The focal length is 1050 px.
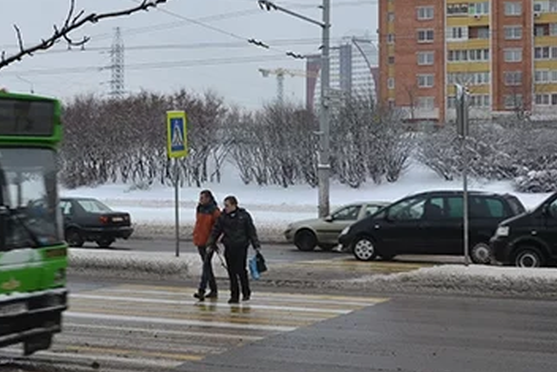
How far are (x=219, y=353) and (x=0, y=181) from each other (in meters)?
3.43

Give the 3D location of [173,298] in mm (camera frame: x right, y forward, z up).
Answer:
(-1751, 17395, -1871)

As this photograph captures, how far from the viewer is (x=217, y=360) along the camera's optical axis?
1160cm

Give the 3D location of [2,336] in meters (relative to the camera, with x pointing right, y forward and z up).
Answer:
(-2.69, 10.04, -1.47)

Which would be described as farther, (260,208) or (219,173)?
(219,173)

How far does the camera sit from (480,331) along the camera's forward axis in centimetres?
1405

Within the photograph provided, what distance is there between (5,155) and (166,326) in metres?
4.64

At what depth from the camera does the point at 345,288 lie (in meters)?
19.5

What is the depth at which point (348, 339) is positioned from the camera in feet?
43.3

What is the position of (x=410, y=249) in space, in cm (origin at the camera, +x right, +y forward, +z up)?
(310, 2519, -149)

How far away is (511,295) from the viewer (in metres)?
18.6

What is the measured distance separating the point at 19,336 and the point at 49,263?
806mm

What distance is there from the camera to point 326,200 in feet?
117

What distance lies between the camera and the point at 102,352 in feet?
39.3

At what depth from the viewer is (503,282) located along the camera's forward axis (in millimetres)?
19108

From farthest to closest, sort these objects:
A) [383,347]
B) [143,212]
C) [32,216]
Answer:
[143,212], [383,347], [32,216]

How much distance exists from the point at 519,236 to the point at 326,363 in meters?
10.8

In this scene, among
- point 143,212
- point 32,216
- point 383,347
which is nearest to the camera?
point 32,216

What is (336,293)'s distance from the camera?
1872 cm

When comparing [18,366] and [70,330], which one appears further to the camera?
[70,330]

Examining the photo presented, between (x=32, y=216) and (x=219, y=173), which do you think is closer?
(x=32, y=216)

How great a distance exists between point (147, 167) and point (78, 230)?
29.8 meters

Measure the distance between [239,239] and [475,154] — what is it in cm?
3788
